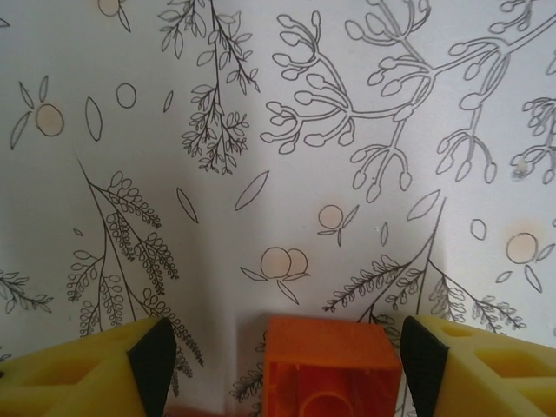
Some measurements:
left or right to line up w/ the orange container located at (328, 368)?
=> right
